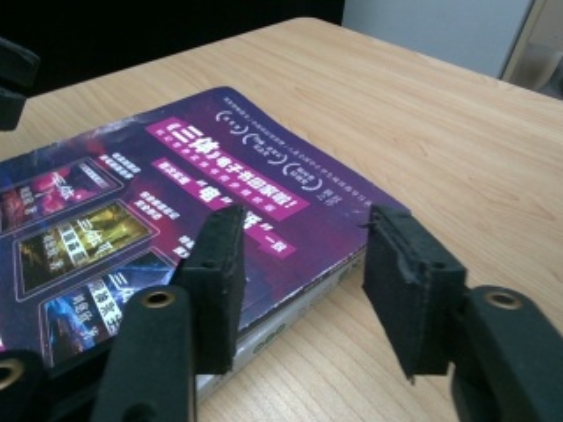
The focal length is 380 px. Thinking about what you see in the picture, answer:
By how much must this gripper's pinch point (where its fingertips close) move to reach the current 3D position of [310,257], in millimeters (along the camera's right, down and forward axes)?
(8, 17, 84)

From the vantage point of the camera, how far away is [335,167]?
0.821ft

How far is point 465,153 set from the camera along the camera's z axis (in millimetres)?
314

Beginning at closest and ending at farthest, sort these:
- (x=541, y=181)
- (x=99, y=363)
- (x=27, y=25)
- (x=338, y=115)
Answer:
(x=99, y=363)
(x=541, y=181)
(x=338, y=115)
(x=27, y=25)

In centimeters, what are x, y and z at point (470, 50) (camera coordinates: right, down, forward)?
(68.0, -58.0, 138.1)

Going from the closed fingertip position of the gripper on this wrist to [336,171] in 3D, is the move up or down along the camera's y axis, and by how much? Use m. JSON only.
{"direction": "up", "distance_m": 0.032}

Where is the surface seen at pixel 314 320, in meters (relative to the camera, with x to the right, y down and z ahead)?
(0.017, 0.057, 0.199)

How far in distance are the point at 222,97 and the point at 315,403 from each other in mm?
231

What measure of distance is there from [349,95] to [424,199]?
0.158m

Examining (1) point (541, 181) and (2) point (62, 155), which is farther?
(1) point (541, 181)

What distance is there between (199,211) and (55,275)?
0.079 meters

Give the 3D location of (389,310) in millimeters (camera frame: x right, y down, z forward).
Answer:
(25, 23, 88)

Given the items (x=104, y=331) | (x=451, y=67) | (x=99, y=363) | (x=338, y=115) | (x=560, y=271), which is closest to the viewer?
(x=99, y=363)

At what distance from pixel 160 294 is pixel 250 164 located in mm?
187

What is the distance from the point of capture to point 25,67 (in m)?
0.266

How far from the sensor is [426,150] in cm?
31.7

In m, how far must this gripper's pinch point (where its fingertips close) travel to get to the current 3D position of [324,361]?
0.098

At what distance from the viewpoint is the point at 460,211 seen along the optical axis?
0.864 ft

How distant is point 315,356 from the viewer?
185mm

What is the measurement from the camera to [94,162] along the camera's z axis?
246 millimetres

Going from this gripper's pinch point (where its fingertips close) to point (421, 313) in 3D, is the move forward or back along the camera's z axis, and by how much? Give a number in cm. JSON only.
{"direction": "back", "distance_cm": 3.8}

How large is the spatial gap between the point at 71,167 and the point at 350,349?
20.1 cm

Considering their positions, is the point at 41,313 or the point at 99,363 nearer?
the point at 99,363

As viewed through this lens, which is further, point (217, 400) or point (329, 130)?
point (329, 130)

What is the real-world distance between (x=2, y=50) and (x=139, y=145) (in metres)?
0.112

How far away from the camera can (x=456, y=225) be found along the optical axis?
253 millimetres

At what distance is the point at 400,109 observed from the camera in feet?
1.196
